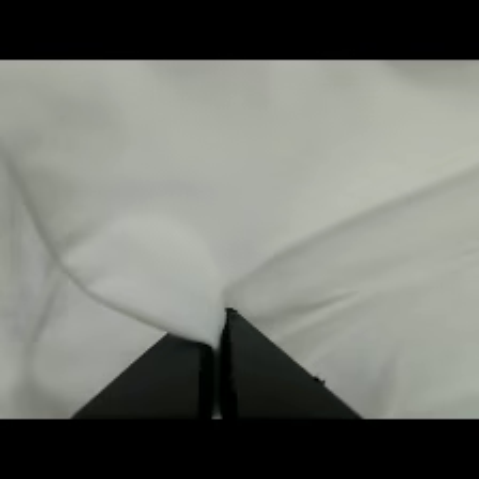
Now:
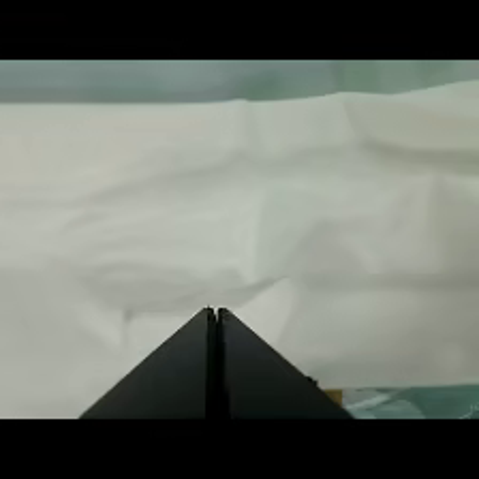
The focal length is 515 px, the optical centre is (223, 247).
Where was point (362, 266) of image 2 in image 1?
out of view
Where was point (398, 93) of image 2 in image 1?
out of view
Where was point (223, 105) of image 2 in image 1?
out of view
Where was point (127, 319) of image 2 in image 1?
out of view
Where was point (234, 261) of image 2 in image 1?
out of view
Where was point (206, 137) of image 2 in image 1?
out of view
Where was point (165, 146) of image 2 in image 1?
out of view
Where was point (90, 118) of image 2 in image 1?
out of view
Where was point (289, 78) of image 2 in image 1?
out of view
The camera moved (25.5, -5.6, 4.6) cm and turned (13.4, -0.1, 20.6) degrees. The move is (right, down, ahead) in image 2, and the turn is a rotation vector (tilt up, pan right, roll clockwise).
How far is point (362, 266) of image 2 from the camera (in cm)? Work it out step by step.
Match in image 1: out of view, so can't triangulate
Estimated depth ≈ 35.1 cm
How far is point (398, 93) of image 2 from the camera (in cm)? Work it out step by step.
Match in image 1: out of view, so can't triangulate
Estimated depth ≈ 35.1 cm
